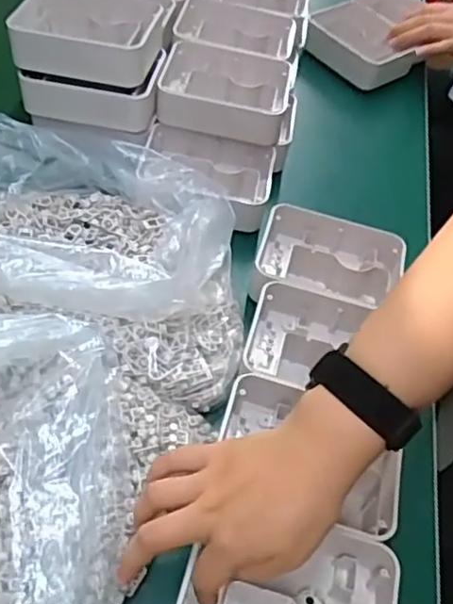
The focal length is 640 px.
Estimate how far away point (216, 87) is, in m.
0.623
